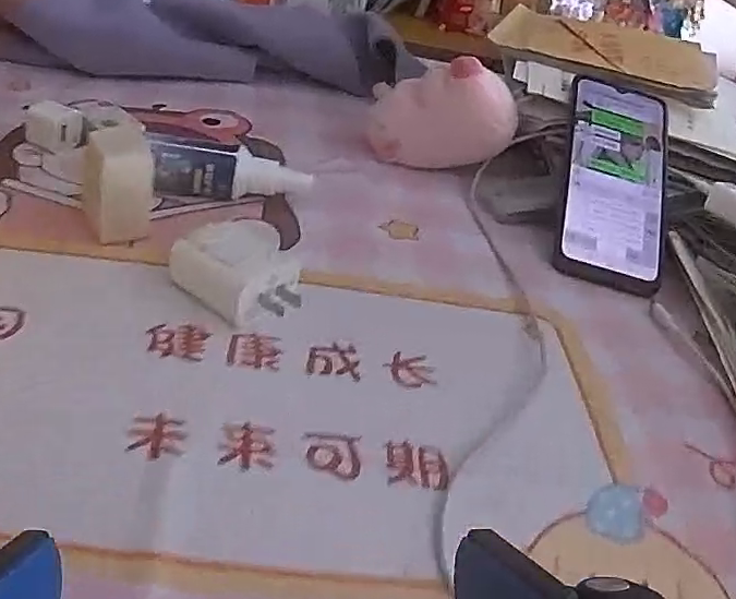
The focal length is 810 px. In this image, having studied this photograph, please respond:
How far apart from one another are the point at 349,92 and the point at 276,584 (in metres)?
0.492

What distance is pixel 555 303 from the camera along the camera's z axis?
18.44 inches

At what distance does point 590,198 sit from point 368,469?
10.83 inches

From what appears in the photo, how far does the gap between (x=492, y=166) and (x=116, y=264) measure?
293 millimetres

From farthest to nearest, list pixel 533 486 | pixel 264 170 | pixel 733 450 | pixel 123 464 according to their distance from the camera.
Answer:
pixel 264 170
pixel 733 450
pixel 533 486
pixel 123 464

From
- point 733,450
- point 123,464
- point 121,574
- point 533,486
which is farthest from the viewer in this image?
point 733,450

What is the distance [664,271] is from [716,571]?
0.820 feet

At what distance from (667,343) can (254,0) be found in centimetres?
47.6

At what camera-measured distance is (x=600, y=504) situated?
340 millimetres

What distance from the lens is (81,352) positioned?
346 mm

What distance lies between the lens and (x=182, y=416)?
12.95 inches

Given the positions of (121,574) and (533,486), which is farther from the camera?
(533,486)

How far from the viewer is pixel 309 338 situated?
39.0 cm

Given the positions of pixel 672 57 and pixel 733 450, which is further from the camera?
pixel 672 57

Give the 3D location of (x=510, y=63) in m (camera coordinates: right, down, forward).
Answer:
(0.109, -0.175, 0.583)

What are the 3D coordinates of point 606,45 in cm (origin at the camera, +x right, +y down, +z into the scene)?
(19.5, -20.4, 61.5)

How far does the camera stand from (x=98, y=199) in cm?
41.0

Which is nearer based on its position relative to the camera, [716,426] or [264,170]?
[716,426]

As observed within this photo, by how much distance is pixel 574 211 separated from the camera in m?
0.513

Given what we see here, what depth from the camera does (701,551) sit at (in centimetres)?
32.7

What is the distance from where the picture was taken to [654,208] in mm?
519

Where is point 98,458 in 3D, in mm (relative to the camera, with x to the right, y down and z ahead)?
(-104, 61, 299)

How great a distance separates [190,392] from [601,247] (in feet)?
0.939
